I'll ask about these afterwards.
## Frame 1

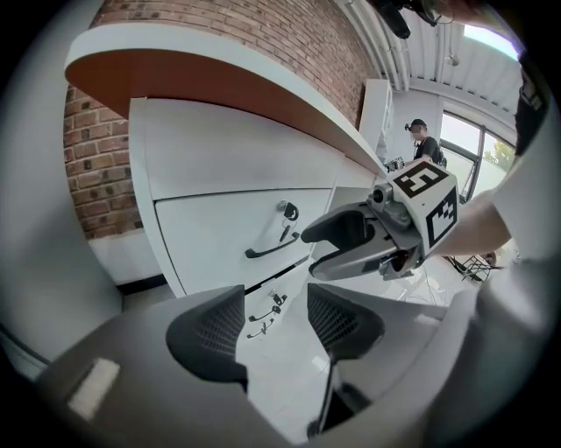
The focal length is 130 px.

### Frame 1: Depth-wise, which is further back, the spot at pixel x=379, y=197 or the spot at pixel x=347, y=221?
the spot at pixel x=347, y=221

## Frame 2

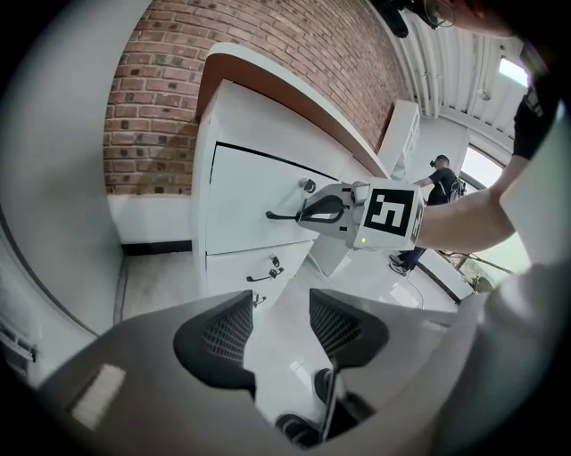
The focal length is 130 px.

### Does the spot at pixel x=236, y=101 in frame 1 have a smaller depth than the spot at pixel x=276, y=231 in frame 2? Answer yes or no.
yes

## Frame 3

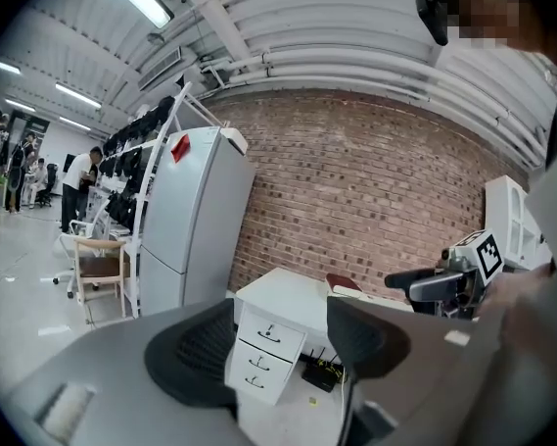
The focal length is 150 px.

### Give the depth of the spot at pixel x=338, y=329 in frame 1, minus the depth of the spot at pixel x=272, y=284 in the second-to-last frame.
-38.5 cm

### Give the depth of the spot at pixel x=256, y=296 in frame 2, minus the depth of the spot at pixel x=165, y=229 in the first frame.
32.7 cm

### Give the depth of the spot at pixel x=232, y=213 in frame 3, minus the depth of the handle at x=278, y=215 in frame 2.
80.3 cm

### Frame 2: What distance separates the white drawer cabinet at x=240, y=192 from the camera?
about 20.9 cm

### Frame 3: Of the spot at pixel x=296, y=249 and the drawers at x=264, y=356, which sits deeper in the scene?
the spot at pixel x=296, y=249

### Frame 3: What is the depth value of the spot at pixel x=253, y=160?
about 134.4 cm

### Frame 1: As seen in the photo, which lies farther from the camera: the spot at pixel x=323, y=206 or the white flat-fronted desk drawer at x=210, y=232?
the spot at pixel x=323, y=206

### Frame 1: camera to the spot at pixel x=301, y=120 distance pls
about 10.4 cm

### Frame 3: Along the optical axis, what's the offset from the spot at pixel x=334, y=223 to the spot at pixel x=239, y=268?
about 20.3 cm

